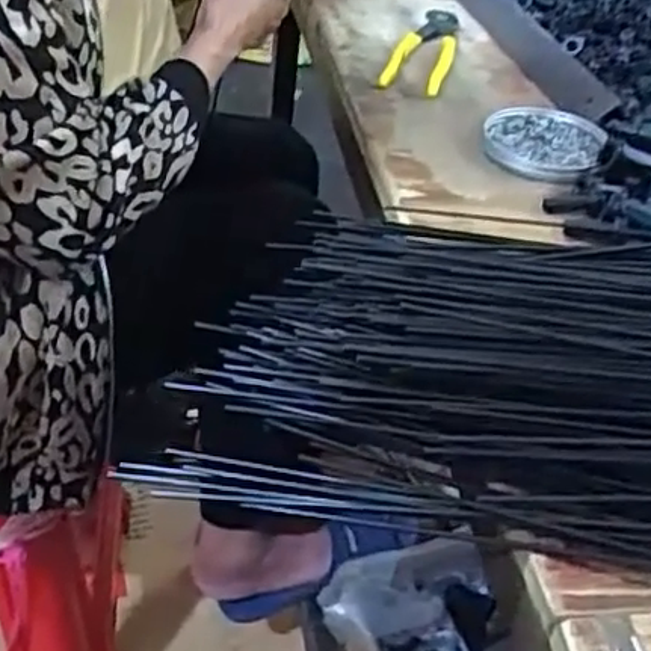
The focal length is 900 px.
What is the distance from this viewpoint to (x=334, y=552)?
3.235 feet

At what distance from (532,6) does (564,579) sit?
2.018ft

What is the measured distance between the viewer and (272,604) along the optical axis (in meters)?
1.00

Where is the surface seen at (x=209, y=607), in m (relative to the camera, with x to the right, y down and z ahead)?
(-0.146, 0.349, 1.130)

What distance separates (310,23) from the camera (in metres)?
0.83

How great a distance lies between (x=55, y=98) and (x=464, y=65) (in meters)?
0.37

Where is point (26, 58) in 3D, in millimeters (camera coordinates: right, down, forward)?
(-182, -163, 527)

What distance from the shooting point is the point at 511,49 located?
0.81 m

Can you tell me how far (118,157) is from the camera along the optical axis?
0.59 m

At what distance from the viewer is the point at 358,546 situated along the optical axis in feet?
3.23

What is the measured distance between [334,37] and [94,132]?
0.29 meters

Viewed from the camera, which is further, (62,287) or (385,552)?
(385,552)

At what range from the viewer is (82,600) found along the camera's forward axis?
38.12 inches

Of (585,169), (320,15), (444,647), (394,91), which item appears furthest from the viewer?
(444,647)

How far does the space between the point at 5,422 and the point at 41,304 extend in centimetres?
9.5

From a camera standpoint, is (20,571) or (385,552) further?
(385,552)

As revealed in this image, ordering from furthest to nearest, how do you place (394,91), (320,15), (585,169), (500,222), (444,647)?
(444,647)
(320,15)
(394,91)
(585,169)
(500,222)

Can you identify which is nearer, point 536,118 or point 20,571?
point 536,118

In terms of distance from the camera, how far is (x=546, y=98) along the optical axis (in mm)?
722

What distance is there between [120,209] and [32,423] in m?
0.21

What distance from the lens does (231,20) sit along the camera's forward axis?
2.332ft

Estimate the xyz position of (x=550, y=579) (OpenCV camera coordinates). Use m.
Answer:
(0.092, 0.104, 0.385)

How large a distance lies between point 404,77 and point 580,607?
19.28 inches
